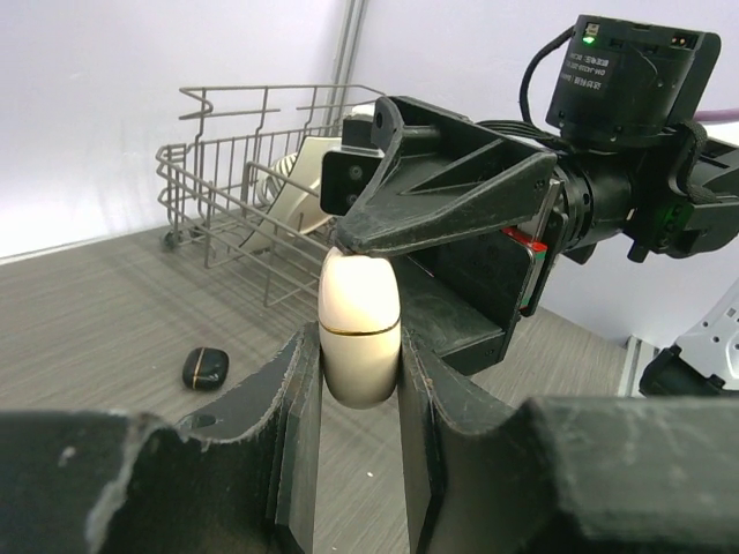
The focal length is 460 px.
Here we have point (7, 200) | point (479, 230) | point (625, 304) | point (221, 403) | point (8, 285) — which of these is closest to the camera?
point (221, 403)

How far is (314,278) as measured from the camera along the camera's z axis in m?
0.708

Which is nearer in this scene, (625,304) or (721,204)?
(721,204)

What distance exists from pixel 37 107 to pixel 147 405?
0.400 meters

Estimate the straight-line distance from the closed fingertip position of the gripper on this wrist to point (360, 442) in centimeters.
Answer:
34.7

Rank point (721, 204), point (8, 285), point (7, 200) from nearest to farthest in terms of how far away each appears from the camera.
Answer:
point (721, 204)
point (8, 285)
point (7, 200)

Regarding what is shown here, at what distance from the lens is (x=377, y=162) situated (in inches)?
10.20

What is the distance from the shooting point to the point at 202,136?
0.712 m

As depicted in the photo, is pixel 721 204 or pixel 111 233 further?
pixel 111 233

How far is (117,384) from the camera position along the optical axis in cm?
44.9

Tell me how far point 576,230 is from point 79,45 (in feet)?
2.055

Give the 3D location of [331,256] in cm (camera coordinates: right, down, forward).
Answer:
(-1.1, -0.7, 13.0)

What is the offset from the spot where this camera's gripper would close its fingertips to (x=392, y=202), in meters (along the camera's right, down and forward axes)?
(0.010, -0.043, 0.000)

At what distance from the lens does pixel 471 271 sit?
202mm

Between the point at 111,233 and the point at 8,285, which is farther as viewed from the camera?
the point at 111,233

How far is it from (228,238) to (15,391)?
38.2cm

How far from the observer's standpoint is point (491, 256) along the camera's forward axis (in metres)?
0.191

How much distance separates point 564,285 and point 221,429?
33.82 inches

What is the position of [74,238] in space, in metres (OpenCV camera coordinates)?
(-0.436, -0.061, 0.660)

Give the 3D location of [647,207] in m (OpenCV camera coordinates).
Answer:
(0.157, -0.041, 0.255)

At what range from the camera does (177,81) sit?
2.223 feet

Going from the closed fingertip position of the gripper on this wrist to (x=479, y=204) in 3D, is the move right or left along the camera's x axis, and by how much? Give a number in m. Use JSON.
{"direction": "right", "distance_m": 0.039}

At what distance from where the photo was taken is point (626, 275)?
775 mm

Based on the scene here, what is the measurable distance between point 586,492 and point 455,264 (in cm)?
18.1

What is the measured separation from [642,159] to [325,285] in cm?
21.6

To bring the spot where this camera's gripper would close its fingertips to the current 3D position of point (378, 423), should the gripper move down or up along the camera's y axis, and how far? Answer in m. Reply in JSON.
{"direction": "down", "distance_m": 0.138}

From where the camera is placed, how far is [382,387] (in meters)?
0.125
